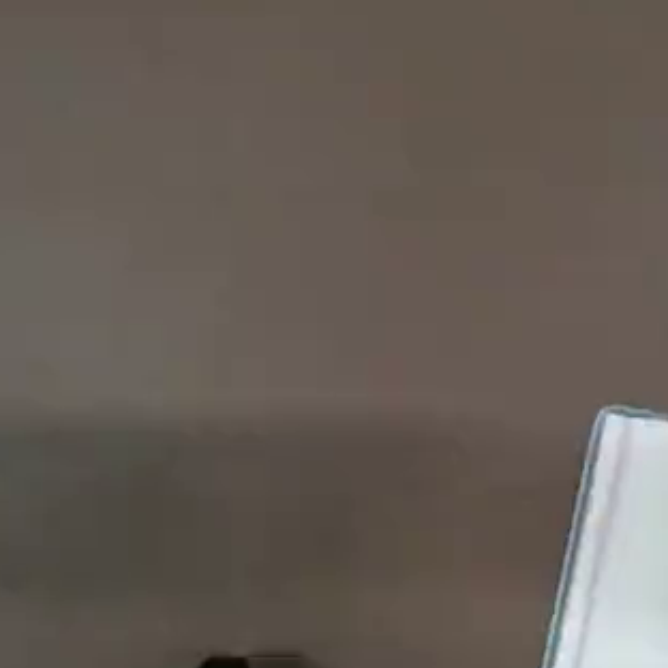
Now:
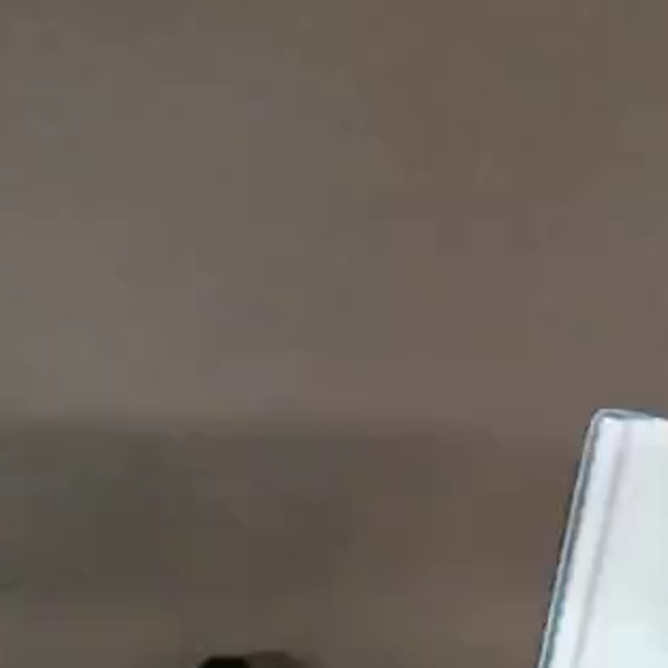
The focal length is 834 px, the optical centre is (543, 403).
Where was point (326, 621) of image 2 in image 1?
[327, 622]
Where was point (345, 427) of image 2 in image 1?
[346, 426]
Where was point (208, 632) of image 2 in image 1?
[209, 632]
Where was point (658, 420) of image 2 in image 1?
[660, 420]
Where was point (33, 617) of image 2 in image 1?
[32, 618]
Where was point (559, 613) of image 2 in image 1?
[561, 613]
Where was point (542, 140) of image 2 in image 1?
[544, 139]
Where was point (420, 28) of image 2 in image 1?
[421, 27]
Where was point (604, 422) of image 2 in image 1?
[608, 420]
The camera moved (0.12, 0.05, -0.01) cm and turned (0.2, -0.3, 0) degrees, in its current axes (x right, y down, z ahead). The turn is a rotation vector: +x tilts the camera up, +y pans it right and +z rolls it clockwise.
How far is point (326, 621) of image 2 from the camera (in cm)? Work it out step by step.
Match in image 1: (327, 622)
Lens distortion: small
Without the rotation = (327, 622) rotated by (-0.2, 0.3, 0) degrees = (331, 625)
Shift in x = 331 - 326 = 5 px, too small to triangulate
Depth ≈ 15.0 cm
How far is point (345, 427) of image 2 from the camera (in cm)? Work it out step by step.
Match in image 1: (346, 426)
Lens distortion: small
Without the rotation = (346, 426) rotated by (-0.2, 0.3, 0) degrees = (351, 429)
Shift in x = 351 - 345 = 6 px, too small to triangulate
Depth ≈ 15.1 cm
